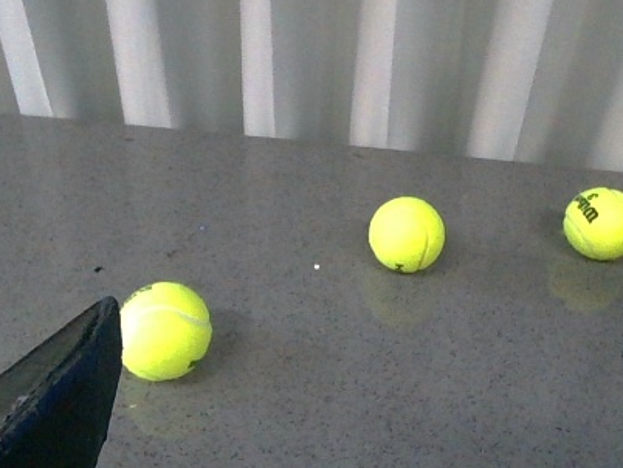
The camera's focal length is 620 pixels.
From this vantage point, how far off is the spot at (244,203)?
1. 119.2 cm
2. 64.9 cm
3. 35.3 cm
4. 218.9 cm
2.

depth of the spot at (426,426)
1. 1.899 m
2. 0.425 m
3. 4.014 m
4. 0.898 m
2.

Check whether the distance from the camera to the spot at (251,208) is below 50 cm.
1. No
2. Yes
1.

